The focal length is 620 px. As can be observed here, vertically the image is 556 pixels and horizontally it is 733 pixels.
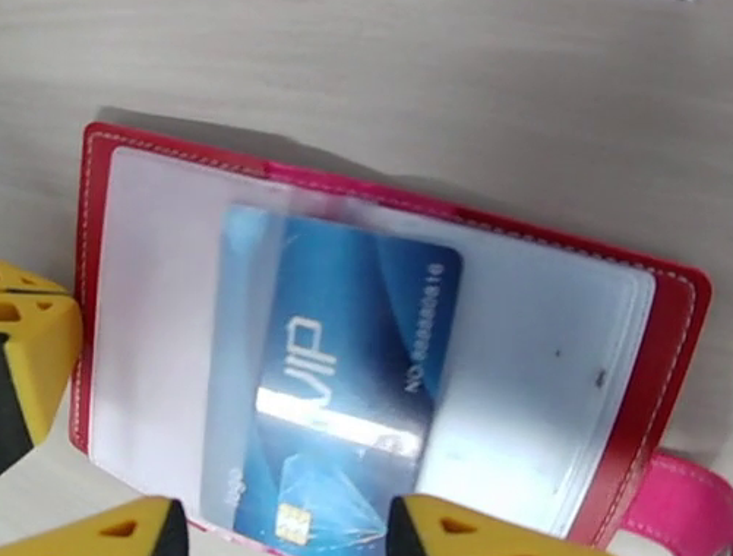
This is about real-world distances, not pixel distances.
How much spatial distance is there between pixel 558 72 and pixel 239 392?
0.102m

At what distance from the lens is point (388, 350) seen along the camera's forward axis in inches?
5.11

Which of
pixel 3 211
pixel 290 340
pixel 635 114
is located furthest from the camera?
pixel 3 211

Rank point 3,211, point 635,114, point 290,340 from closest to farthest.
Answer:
point 635,114 < point 290,340 < point 3,211

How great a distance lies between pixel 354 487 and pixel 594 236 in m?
0.077

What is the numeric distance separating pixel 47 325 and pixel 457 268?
0.099 m

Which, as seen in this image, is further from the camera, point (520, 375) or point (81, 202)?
point (81, 202)

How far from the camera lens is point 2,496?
208mm

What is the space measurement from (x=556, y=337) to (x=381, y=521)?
0.195 ft

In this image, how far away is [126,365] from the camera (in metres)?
0.157

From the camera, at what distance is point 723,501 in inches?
4.05

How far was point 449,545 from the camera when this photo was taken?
0.076 meters

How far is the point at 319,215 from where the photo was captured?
0.130 m

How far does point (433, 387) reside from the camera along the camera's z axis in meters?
0.128

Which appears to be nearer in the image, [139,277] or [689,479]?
[689,479]

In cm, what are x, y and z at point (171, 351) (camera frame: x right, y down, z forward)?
(-4.9, 1.9, 15.0)

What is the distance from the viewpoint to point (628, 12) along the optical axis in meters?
0.108

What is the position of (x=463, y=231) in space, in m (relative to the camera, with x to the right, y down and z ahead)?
(0.019, -0.009, 0.121)

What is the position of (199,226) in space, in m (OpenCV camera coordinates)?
(-0.039, -0.012, 0.141)

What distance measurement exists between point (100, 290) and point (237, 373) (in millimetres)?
48

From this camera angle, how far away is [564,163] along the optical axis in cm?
11.9

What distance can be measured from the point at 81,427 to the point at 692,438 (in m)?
0.169

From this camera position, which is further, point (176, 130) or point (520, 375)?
point (176, 130)
